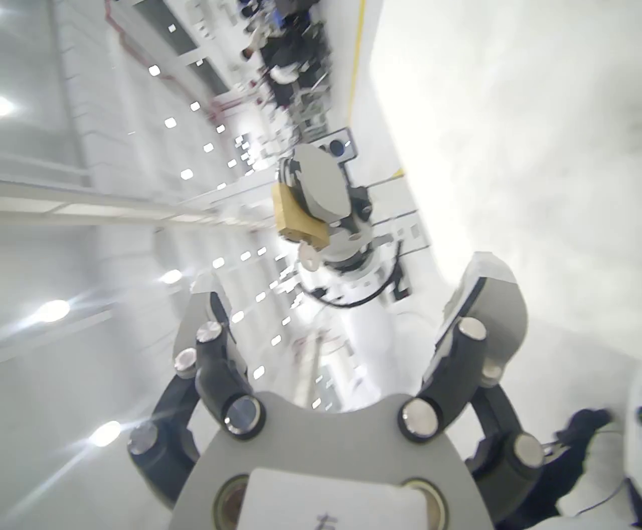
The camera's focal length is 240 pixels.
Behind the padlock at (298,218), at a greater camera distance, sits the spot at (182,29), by 4.40 m.
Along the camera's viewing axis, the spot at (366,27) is 2.18 m out.
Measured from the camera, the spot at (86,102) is 2.76 m away.
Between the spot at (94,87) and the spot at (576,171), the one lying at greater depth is the spot at (94,87).
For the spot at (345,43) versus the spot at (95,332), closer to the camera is the spot at (95,332).
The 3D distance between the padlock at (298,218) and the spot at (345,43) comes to 3.81 m.
